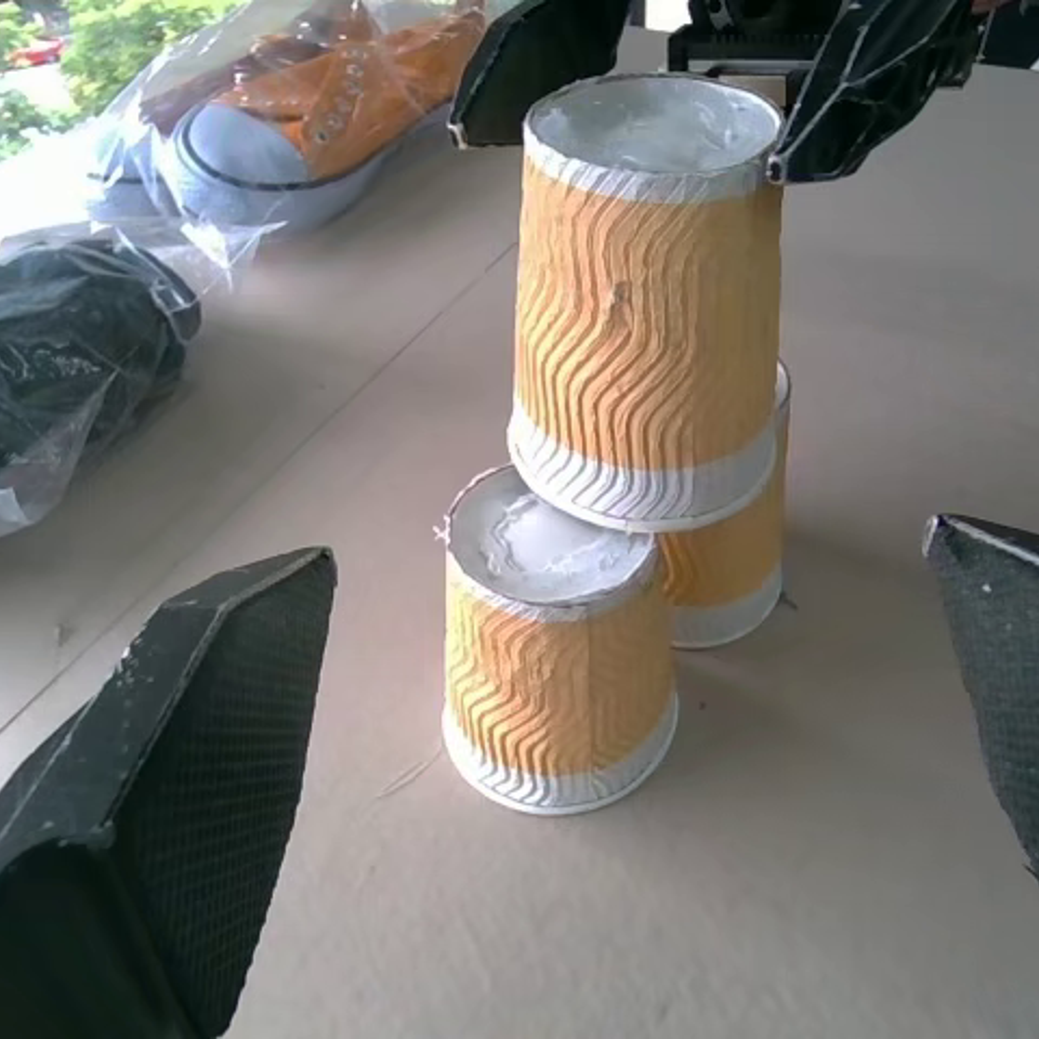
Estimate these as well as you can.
What length does the cups located at (646,325) have? [centimeters] Physically, the cups located at (646,325) is about 10.6 centimetres in length.
Across, is the cups located at (646,325) bigger than 15 centimetres? Return a boolean. false
